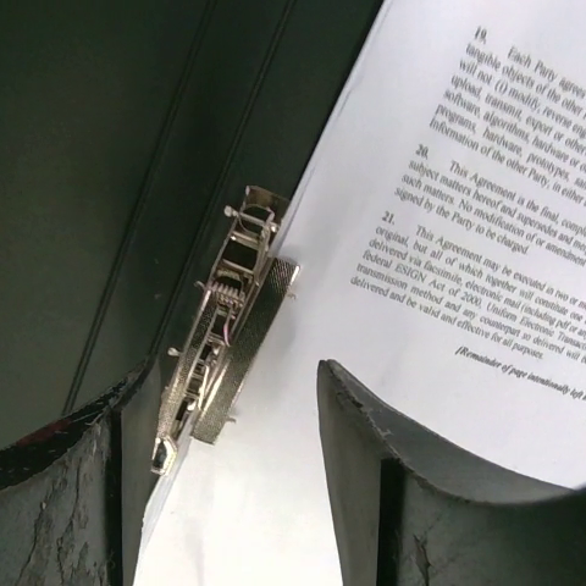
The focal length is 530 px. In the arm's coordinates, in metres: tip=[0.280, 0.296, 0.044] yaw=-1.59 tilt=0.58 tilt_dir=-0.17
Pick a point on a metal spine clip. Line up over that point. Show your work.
Metal spine clip: at (249, 281)
Going straight down, the gripper lands at: (231, 337)
Offset right in the image ≈ 0.006 m
Offset up in the image ≈ 0.019 m
Image right, in the arm's axes = (cos(yaw), sin(yaw)) = (cos(-1.59), sin(-1.59)) = (-0.019, -1.000)
Image up, in the arm's axes = (-sin(yaw), cos(yaw)) = (1.000, -0.019)
Move = offset right × image right + offset up × image up = 0.006 × (-0.019, -1.000) + 0.019 × (1.000, -0.019) = (0.019, -0.006) m
Target = tip + move = (0.280, 0.296) + (0.019, -0.006) = (0.299, 0.290) m
Length of the move = √(0.019² + (-0.006)²) = 0.01992 m
Lined up already (within 0.02 m)? 0.01992 < 0.02, so yes
